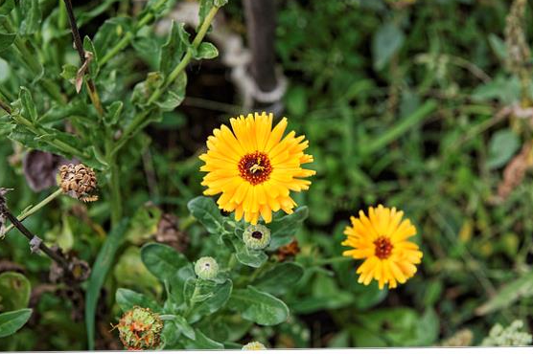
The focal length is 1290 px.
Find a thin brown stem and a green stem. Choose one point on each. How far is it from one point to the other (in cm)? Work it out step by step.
Thin brown stem: at (40, 245), depth ≈ 68.8 cm
Green stem: at (169, 79), depth ≈ 69.6 cm
Difference in the image plane ≈ 11.2 cm
Depth difference = 69.6 - 68.8 = 0.8 cm
Total distance = sqrt(difference in the image plane^2 + depth difference^2) = sqrt(11.2^2 + 0.8^2) = 11.2 cm
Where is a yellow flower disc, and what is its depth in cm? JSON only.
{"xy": [255, 166], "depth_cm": 65.0}
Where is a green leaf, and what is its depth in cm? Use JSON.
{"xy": [102, 275], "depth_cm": 75.9}
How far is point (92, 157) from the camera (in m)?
0.70
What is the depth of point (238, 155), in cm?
65.5
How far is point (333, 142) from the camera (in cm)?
95.7
